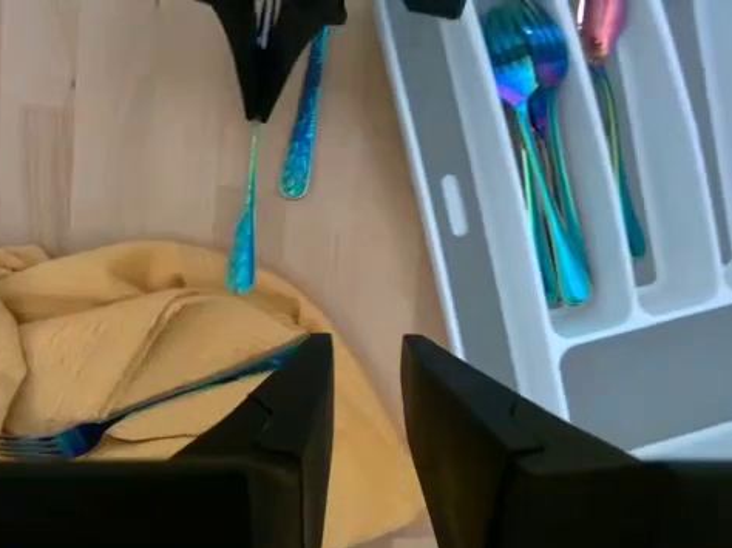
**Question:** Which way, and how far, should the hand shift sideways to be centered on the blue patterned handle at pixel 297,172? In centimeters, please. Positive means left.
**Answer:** 2.9

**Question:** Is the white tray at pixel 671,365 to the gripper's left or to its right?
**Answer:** right

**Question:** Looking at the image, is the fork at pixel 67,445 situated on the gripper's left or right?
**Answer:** left

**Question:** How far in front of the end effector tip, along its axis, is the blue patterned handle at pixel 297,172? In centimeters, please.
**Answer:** 24.4

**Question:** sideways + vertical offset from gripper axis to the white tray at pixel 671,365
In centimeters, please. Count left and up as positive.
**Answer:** [-24.8, -13.4]

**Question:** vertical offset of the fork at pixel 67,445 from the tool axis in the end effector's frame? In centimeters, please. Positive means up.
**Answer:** -14.4

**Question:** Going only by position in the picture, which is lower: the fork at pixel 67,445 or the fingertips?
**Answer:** the fork at pixel 67,445

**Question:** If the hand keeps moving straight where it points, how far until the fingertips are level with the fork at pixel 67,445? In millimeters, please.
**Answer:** 148

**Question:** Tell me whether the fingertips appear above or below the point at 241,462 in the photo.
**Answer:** above

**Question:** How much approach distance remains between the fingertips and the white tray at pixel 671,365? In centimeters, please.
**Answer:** 22.6

